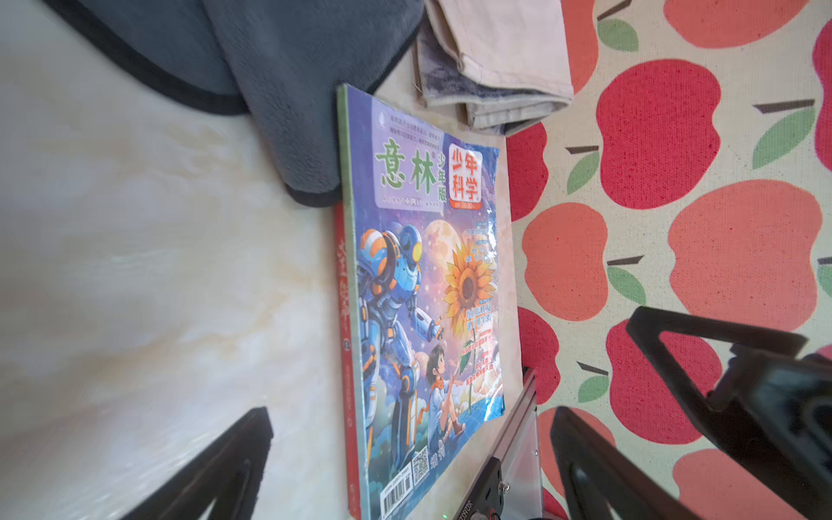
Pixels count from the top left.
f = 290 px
### What's the along-axis gap between the gripper tips and the cloth located at (512, 85)?
Around 0.234 m

### Would moving the gripper 0.3 m in its pointing direction leave it still before the book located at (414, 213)? Return a boolean.
False

### The gripper needs to line up with the book; what side-to-side move does that take?
Right 0.003 m

### what correction lines the end effector up with the cloth located at (512, 85)? horizontal and vertical
Right 0.092 m, up 0.098 m

